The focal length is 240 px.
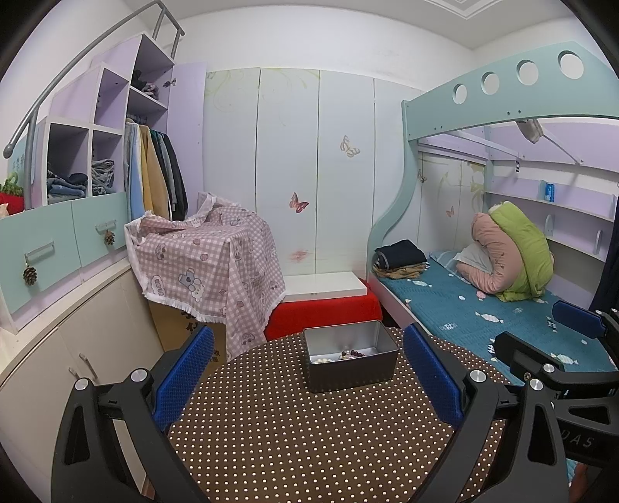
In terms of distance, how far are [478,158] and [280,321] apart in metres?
2.054

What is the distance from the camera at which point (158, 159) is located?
1.002m

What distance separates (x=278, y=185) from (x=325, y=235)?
469 millimetres

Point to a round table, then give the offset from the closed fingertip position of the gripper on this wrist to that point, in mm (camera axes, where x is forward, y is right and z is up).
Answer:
(309, 445), offset (116, -2, -210)

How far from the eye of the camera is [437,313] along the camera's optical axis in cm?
105.4

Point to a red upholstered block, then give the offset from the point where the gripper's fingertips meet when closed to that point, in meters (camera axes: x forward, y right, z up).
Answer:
(323, 312), offset (1.258, 0.073, -0.273)

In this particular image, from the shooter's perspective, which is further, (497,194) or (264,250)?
(497,194)

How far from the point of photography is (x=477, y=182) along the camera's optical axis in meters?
1.657

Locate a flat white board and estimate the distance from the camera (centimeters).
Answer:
(327, 286), 150.0 centimeters

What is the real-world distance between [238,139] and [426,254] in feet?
5.414

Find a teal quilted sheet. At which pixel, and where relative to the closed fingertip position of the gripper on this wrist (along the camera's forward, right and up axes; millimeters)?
[457, 309], offset (941, 765, -228)

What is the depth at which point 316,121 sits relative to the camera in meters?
1.402

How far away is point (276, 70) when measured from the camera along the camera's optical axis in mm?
1241

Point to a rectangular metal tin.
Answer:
[350, 357]

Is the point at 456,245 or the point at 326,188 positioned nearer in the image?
the point at 326,188

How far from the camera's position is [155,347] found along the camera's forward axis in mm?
888

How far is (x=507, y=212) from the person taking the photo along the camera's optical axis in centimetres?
116.0

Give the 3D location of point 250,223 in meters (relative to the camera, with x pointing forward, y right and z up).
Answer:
(1.199, -0.314, 0.184)

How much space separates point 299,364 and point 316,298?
101.0 centimetres

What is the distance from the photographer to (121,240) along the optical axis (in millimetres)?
789

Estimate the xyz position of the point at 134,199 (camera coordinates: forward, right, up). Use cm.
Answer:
(84.4, -80.0, 27.1)

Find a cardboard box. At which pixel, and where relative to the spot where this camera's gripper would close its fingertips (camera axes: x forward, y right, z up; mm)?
[181,328], offset (779, -567, -267)

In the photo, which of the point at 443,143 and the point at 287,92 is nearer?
the point at 287,92
